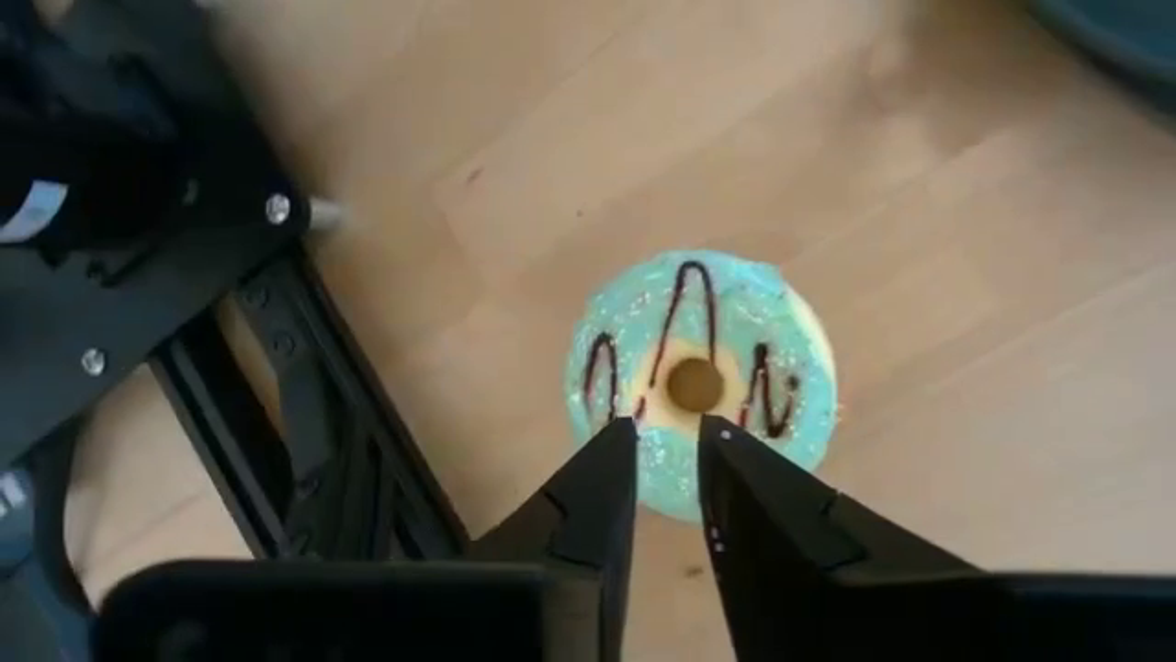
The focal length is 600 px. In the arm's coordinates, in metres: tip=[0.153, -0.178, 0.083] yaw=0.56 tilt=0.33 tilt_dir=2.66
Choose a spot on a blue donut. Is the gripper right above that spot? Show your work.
Blue donut: at (721, 328)
Where the gripper would land: (673, 374)
Error right in the image ≈ 0.015 m
Error up in the image ≈ 0.018 m
Image right, in the arm's axes = (cos(yaw), sin(yaw)) = (cos(0.56), sin(0.56)) = (0.847, 0.531)
Image up, in the arm's axes = (-sin(yaw), cos(yaw)) = (-0.531, 0.847)
Move = error right × image right + error up × image up = 0.015 × (0.847, 0.531) + 0.018 × (-0.531, 0.847) = (0.003, 0.023) m
New position = tip + move = (0.153, -0.178) + (0.003, 0.023) = (0.156, -0.155) m
Distance to move = √(0.003² + 0.023²) = 0.023 m
Lined up (within 0.02 m)? 0.023 ≥ 0.02, so no
